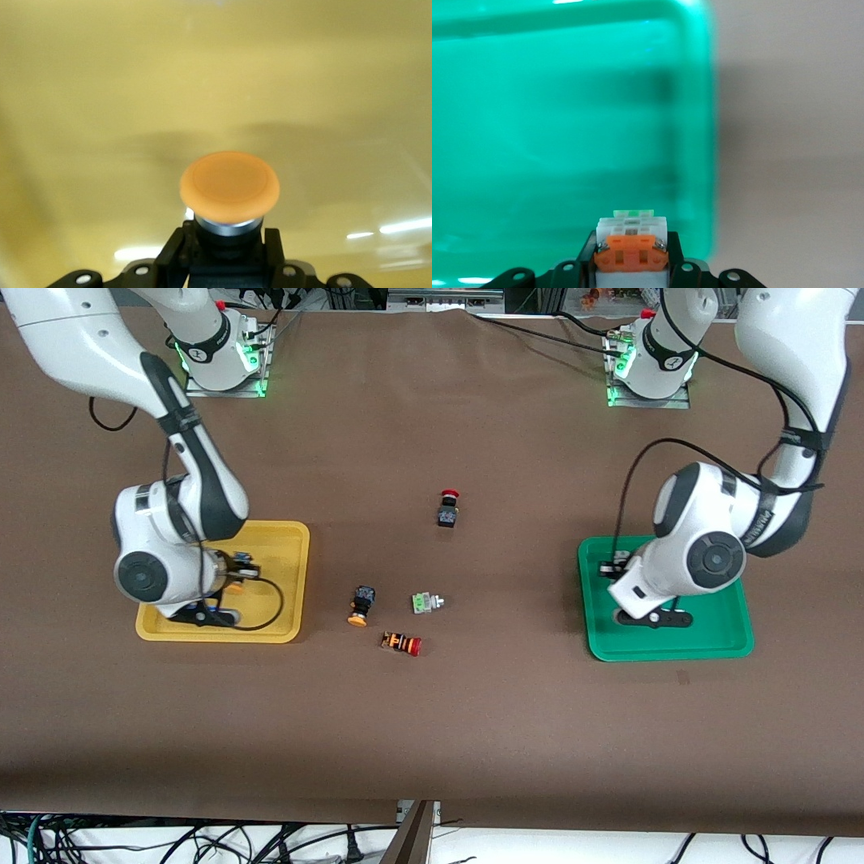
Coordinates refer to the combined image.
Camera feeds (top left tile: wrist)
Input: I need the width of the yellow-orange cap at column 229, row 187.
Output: 4.0 centimetres.
